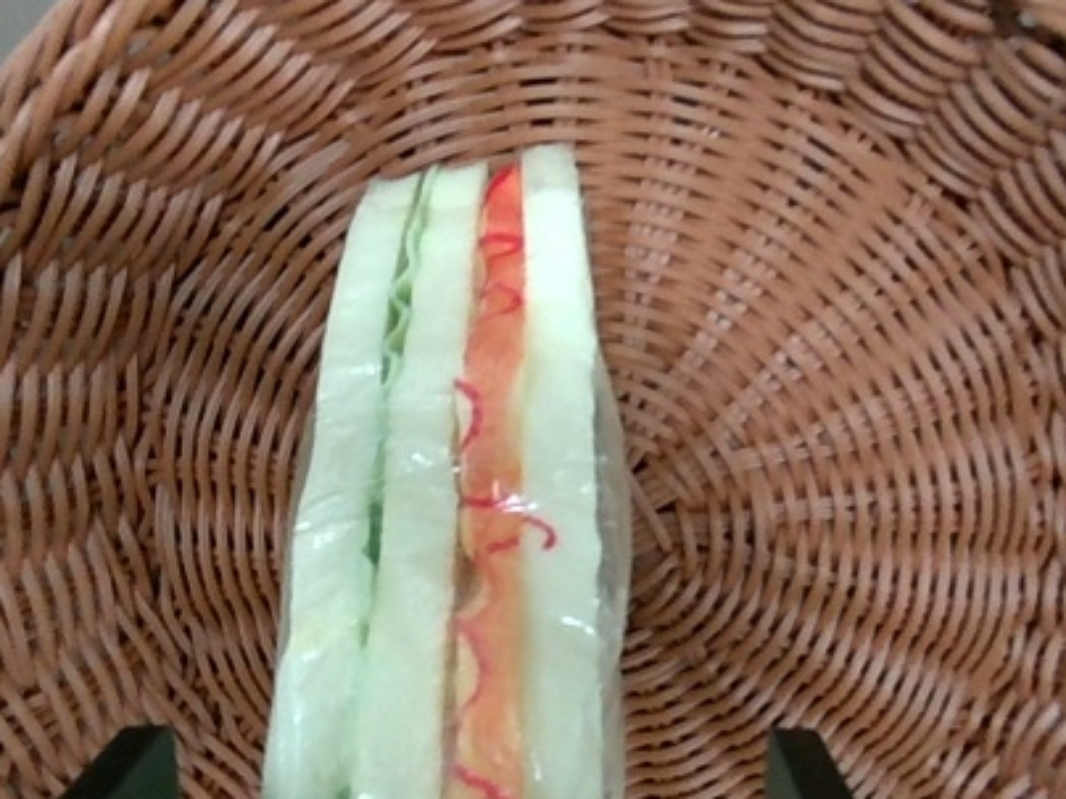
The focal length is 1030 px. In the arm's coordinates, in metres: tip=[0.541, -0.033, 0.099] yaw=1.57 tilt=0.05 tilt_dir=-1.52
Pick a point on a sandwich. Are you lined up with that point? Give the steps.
Sandwich: pixel (460, 591)
Going straight down, the gripper lands at: (480, 747)
Gap right in the image ~ -0.002 m
Gap up in the image ~ 0.026 m
Image right, in the arm's axes = (cos(yaw), sin(yaw)) = (cos(1.57), sin(1.57)) = (0.001, 1.000)
Image up, in the arm's axes = (-sin(yaw), cos(yaw)) = (-1.000, 0.001)
Move = gap right * image right + gap up * image up = -0.002 * (0.001, 1.000) + 0.026 * (-1.000, 0.001) = (-0.026, -0.002) m
Target = tip + move = (0.541, -0.033) + (-0.026, -0.002) = (0.515, -0.035) m
Distance to move = sqrt((-0.026)**2 + (-0.002)**2) = 0.026 m
Lined up (within 0.02 m)? 0.026 >= 0.02, so no
